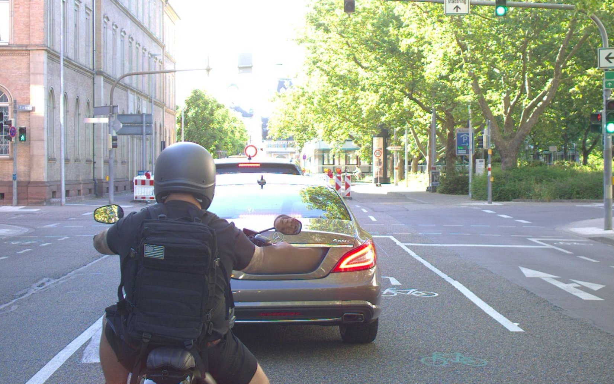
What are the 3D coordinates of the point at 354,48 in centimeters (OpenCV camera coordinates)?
(284, -862, 7688)

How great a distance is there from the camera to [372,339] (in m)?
10.6

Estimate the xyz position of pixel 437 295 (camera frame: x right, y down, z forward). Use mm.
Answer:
(1529, 1206, 14950)

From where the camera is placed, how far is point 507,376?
370 inches

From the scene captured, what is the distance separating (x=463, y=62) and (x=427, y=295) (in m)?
42.6

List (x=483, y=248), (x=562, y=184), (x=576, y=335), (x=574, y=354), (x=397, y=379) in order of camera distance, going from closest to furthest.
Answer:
(x=397, y=379)
(x=574, y=354)
(x=576, y=335)
(x=483, y=248)
(x=562, y=184)

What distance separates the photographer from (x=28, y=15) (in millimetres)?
48152

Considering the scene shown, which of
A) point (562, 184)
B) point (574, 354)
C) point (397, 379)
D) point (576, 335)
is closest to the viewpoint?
point (397, 379)

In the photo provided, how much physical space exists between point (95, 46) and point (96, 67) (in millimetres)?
980

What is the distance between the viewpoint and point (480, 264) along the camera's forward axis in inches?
790

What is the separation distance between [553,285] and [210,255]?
487 inches

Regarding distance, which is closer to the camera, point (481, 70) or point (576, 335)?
point (576, 335)

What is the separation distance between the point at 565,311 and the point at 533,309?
347 mm

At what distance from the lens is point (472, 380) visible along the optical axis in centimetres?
919

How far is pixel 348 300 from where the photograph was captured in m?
9.69

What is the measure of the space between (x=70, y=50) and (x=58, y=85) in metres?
3.22

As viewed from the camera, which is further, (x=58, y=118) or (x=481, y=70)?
(x=481, y=70)

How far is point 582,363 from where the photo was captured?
9.96 metres

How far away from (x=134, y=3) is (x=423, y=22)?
1716 cm

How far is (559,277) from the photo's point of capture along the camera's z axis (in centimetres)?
1791

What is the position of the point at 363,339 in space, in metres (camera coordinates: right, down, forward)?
(0.47, 1.22, 10.58)

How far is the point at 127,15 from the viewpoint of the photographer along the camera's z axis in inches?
2590

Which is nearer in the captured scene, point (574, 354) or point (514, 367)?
point (514, 367)
